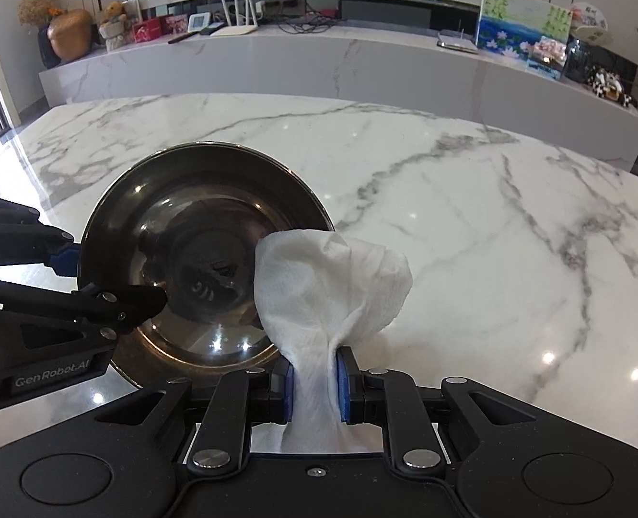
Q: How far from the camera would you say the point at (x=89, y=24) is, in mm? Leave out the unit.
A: 1530
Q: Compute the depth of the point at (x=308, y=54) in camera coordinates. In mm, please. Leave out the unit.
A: 1267
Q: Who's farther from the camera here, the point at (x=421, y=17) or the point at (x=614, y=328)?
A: point at (x=421, y=17)
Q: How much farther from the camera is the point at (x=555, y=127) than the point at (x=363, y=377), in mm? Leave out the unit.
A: 1003
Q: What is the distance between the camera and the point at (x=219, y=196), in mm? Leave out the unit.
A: 156
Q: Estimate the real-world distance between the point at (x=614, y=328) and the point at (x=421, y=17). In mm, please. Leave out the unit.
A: 1549
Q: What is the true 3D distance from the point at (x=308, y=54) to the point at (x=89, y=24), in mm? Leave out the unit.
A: 1551
